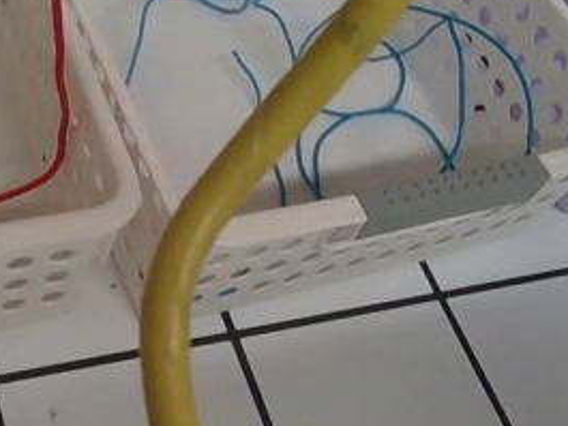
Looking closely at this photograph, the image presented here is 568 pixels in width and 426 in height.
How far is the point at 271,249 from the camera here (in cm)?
30.1

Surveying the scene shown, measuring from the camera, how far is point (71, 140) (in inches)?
11.85

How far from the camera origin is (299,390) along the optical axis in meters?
0.336

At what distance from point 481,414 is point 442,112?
160 millimetres

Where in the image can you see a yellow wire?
(176,298)

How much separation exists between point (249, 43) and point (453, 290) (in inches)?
6.23

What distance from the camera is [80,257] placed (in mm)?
281

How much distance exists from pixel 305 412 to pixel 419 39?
216 mm

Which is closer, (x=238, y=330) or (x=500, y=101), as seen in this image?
(x=238, y=330)

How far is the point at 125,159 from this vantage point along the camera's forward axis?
269 mm

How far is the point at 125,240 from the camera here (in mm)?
312

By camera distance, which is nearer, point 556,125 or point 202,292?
point 202,292

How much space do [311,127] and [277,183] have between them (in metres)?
0.041

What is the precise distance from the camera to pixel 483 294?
39.6cm

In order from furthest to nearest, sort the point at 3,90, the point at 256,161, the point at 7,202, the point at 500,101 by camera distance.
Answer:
the point at 500,101, the point at 3,90, the point at 7,202, the point at 256,161

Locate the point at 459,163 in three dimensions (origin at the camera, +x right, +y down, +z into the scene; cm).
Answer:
(8.3, -2.3, 44.0)

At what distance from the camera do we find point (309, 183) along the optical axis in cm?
40.0

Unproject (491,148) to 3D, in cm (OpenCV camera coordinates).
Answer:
(9.5, -2.9, 42.7)
